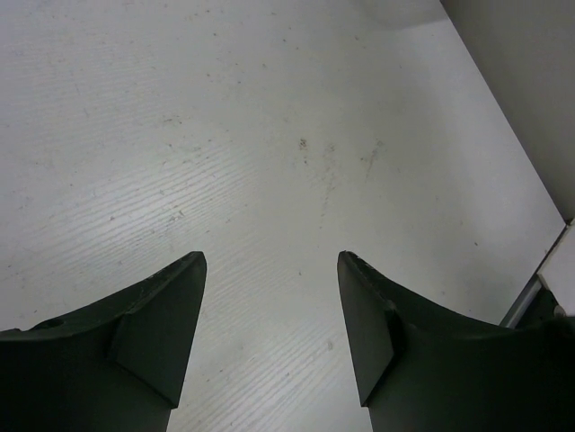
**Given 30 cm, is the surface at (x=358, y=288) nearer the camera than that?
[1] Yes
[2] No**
[1] Yes

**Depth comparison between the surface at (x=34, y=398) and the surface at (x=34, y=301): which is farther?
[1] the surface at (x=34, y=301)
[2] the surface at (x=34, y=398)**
[1] the surface at (x=34, y=301)

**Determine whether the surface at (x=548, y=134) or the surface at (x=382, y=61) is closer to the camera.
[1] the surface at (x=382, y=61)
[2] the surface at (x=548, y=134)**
[1] the surface at (x=382, y=61)

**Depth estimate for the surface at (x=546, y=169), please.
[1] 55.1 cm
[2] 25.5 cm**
[1] 55.1 cm

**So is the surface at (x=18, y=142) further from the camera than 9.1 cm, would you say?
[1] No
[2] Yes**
[2] Yes

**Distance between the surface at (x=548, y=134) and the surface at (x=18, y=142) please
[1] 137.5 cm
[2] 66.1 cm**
[2] 66.1 cm

